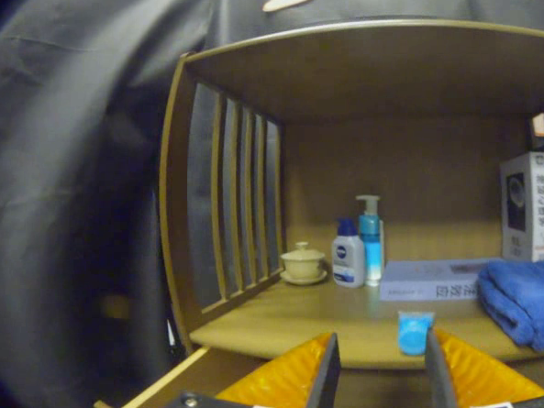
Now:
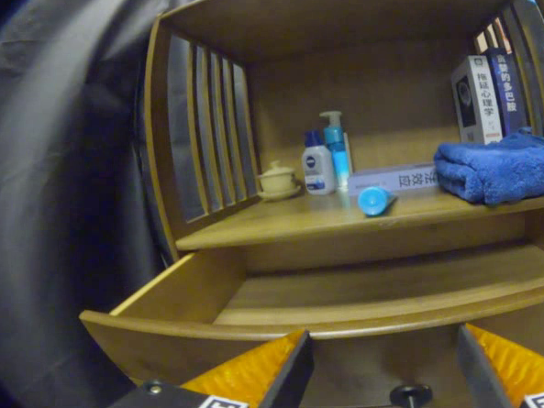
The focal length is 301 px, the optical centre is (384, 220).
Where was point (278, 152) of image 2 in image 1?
[306, 228]
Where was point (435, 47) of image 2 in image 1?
[487, 126]
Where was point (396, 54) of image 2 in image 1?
[446, 132]
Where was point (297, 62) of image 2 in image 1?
[338, 128]
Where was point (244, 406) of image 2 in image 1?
on the gripper
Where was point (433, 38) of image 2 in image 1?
[487, 116]
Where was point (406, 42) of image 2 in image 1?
[458, 119]
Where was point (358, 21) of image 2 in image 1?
[412, 94]
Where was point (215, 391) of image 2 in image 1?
on the gripper
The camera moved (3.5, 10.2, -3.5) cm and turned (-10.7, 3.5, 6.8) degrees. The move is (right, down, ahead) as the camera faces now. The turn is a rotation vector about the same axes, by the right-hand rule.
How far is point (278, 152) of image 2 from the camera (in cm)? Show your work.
Match in image 1: (306, 228)
Lens distortion: too large to triangulate
Depth by eye ≈ 64.3 cm
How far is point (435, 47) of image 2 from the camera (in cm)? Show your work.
Match in image 1: (487, 126)
Lens distortion: too large to triangulate
Depth by eye ≈ 58.1 cm
